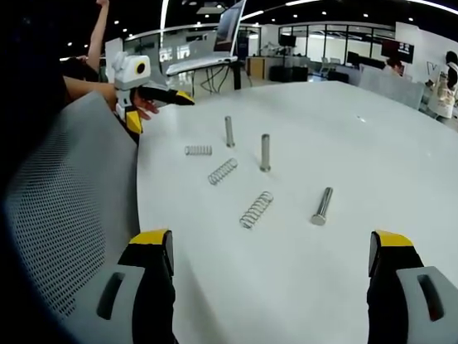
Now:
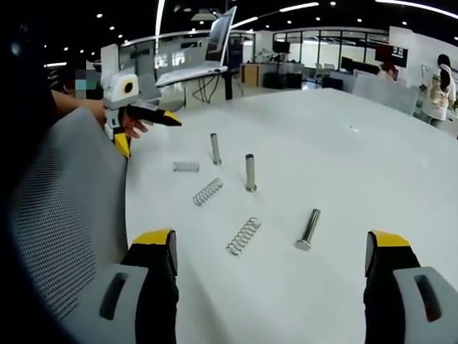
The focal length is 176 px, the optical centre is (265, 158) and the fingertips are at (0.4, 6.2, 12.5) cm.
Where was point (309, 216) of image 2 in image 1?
[323, 193]
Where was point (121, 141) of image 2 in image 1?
[133, 118]
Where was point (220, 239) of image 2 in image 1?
[234, 214]
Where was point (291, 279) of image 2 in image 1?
[307, 252]
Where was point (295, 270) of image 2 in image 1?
[308, 245]
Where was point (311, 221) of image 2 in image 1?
[325, 198]
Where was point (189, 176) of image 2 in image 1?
[202, 158]
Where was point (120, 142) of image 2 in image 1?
[132, 119]
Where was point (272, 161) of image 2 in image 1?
[284, 145]
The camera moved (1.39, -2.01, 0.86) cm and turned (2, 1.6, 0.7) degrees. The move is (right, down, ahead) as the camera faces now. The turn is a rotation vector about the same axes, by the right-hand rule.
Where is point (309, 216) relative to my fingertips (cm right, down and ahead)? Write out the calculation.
In image 1: (323, 193)
Lens distortion: small
Corrected for the turn = (323, 193) rotated by (-2, -1.6, -0.7) degrees = (318, 198)
Shift in y = 198 - 216 = -18 px
Pixels from centre = 198 - 158 = 40 px
Depth = (focal length × move down - pixels from centre × move ahead) / shift = (176 × (-2.01) - 40 × 0.86) / (-18) = (-353.76 - 34.4) / (-18) = -388.16 / (-18) = 21.6 cm
Right of the camera ≈ 5.8 cm
Down from the camera ≈ 7.6 cm
Offset = (right, down, depth) - fingertips = (5.8, 7.6, 21.6) - (0.4, 6.2, 12.5) = (5.4, 1.4, 9.1) cm
Is that point where the fingertips would close? no
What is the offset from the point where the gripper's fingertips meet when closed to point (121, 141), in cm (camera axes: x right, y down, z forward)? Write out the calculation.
In image 1: (133, 118)
Lens distortion: too large to triangulate
Depth ≈ 21.4 cm
Right of the camera ≈ -23.4 cm
Down from the camera ≈ -2.7 cm
Offset = (right, down, depth) - fingertips = (-23.4, -2.7, 21.4) - (0.4, 6.2, 12.5) = (-23.8, -8.9, 8.9) cm
Is that point where the fingertips would close? no
